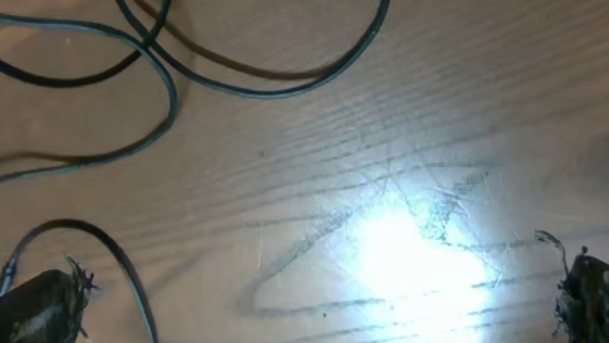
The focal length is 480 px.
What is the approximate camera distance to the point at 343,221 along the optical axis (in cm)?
29.7

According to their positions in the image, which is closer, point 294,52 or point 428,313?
point 294,52

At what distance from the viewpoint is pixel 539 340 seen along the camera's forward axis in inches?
11.40

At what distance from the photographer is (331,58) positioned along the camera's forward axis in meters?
0.266

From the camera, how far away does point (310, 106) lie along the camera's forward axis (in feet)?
0.914

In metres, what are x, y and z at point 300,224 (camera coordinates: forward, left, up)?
(0.306, 0.003, -0.033)

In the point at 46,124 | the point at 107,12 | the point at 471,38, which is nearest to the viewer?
the point at 471,38

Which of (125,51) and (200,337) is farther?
(200,337)

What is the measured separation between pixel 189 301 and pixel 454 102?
0.743 ft

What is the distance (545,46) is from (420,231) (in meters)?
0.122

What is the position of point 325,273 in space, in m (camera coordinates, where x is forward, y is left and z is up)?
(0.313, -0.013, -0.064)

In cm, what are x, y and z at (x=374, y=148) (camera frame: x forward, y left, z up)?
(27.7, -4.0, 1.4)

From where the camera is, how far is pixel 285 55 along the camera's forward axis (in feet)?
0.894

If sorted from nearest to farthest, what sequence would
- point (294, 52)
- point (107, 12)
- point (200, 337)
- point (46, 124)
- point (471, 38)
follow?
point (471, 38), point (294, 52), point (107, 12), point (46, 124), point (200, 337)

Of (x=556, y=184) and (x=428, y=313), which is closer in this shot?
(x=556, y=184)

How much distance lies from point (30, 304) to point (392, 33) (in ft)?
0.712

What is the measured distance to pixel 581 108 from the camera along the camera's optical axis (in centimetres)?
24.2

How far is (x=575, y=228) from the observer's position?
0.263 meters

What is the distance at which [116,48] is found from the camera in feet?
0.979

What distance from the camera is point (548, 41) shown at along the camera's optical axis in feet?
0.772

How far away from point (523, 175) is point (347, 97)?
0.104 meters

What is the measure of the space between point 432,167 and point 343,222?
64 mm

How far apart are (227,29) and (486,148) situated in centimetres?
16.0
